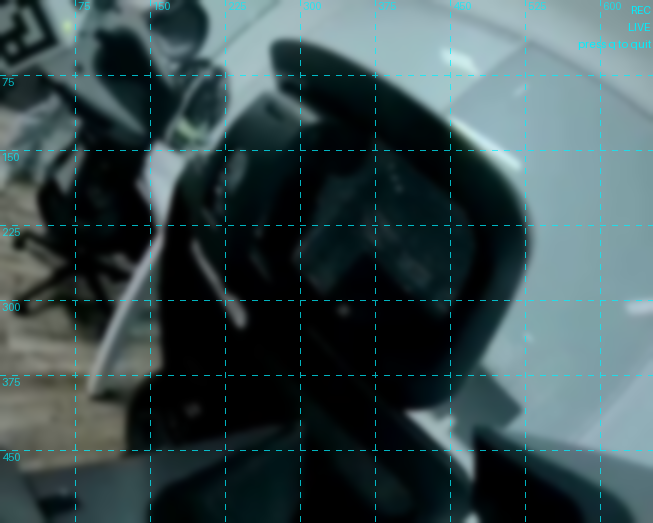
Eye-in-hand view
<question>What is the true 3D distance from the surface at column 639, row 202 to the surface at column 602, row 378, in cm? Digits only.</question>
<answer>72.5</answer>
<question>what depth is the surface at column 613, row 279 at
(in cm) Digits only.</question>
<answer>66.8</answer>
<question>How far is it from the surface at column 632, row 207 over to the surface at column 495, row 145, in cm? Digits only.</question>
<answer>62.0</answer>
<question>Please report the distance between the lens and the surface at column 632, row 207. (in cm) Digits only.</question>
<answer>68.1</answer>
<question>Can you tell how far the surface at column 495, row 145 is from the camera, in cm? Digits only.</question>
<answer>99.3</answer>
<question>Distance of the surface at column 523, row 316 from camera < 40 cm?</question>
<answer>No.</answer>
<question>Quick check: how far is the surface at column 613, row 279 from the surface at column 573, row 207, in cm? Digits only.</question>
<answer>31.4</answer>
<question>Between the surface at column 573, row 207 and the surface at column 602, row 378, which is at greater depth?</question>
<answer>surface at column 573, row 207</answer>
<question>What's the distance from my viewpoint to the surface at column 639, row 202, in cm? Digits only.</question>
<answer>66.9</answer>
